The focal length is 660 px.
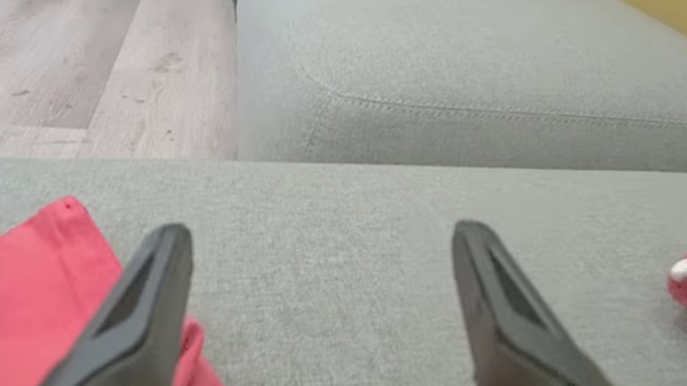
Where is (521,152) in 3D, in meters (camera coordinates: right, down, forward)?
(0.156, -0.036, 0.581)

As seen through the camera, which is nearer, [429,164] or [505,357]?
[505,357]

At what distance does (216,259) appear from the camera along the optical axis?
254mm

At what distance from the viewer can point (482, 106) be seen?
57.6 cm

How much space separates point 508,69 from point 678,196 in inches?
10.99

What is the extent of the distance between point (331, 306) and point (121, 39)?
1.455 meters

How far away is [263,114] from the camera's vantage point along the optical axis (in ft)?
2.128

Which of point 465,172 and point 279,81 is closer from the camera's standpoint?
point 465,172

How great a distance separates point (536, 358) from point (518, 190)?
0.271 metres

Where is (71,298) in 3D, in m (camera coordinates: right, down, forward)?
(-0.083, 0.032, 0.197)

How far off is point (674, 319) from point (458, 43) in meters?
0.426

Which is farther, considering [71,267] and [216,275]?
[216,275]

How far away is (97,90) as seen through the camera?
50.13 inches

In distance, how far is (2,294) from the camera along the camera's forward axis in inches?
7.89

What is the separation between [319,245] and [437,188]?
0.287ft

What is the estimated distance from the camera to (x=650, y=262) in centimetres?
28.9

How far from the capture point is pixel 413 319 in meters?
0.234

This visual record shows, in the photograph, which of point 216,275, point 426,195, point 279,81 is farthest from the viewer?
point 279,81

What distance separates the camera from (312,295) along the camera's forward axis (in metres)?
0.240

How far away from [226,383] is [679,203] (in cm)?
27.0

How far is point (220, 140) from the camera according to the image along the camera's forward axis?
3.797ft

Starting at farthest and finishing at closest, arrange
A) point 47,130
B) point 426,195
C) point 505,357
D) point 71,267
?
point 47,130 > point 426,195 > point 71,267 > point 505,357

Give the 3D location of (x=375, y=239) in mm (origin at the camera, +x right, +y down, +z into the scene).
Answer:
(14, 20, 281)
